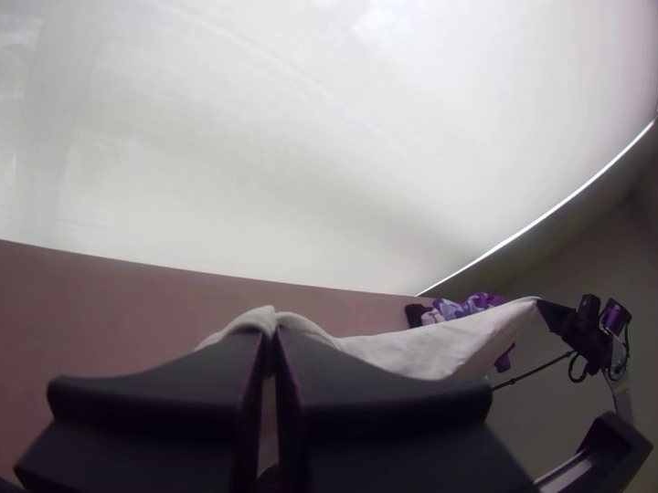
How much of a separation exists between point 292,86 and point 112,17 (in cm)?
22.0

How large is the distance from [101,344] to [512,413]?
6.476 feet

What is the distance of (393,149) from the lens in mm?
494

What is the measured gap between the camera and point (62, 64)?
0.191m

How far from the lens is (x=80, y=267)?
0.232 m

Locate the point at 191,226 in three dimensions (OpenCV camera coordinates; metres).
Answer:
(-0.213, -0.032, 0.458)

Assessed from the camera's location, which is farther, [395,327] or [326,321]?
[395,327]

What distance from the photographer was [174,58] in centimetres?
25.3

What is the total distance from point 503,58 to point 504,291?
69.14 inches

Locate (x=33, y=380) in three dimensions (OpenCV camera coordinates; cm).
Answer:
(-22.8, 11.0, 14.9)

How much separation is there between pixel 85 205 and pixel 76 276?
16.6 centimetres

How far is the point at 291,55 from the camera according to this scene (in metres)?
0.306

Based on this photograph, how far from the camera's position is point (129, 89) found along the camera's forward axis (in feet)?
0.838

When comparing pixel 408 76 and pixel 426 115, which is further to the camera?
pixel 426 115

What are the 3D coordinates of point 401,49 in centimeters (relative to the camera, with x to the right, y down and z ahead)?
(10.5, -24.9, 34.2)

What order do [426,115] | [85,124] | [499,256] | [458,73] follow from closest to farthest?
[85,124] → [458,73] → [426,115] → [499,256]

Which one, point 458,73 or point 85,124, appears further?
point 458,73

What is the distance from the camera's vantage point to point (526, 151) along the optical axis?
2.042 feet

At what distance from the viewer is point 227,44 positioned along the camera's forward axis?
266 millimetres

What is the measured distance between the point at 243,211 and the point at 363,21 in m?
0.328

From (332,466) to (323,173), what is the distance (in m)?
0.470

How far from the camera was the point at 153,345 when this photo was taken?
0.254m

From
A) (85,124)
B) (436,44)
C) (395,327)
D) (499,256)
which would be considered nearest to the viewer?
(85,124)
